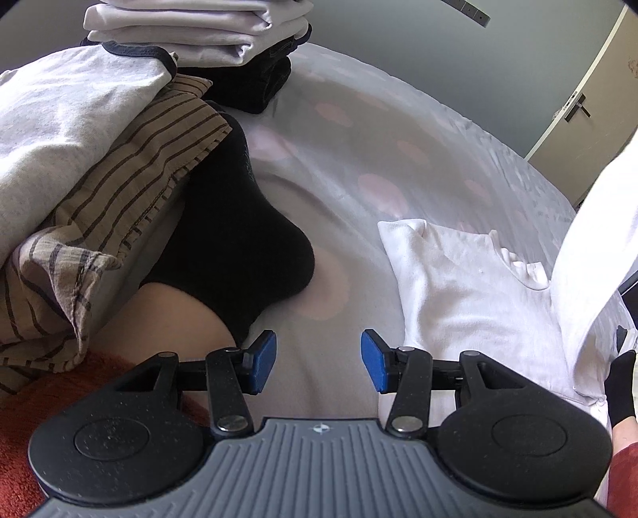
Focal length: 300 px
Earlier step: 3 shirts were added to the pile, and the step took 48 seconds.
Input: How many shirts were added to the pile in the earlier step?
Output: In the earlier step, 3 shirts were added to the pile.
Input: The striped cloth near [120, 167] or the surface at [490, 165], farther from camera? Answer in a sentence.
Output: That's the surface at [490, 165].
Input: Can you tell me which is farther away, the surface at [152, 156] or the surface at [249, 229]? Answer in a sentence.
Output: The surface at [249, 229] is more distant.
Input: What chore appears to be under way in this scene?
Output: Someone seems to be folding laundry on a bed.
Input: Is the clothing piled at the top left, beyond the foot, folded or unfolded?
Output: The clothing in that pile is folded.
Input: what is distance of the white garment near [471, 291] to the camera
Answer in a sentence.
Output: Its depth is about 30.8 centimetres.
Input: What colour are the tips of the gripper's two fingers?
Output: The gripper's fingertips are blue.
